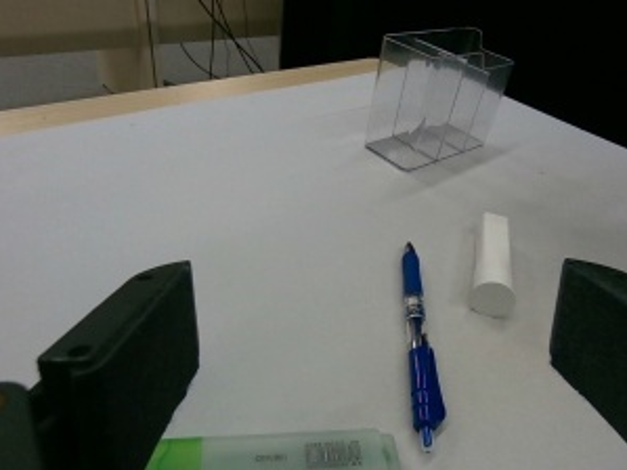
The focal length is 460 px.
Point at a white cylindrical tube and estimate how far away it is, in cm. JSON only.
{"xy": [491, 298], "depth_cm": 27.2}
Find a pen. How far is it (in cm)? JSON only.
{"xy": [426, 403], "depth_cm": 21.6}
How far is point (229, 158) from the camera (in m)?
0.385
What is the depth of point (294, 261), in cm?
29.4
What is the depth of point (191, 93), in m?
0.530
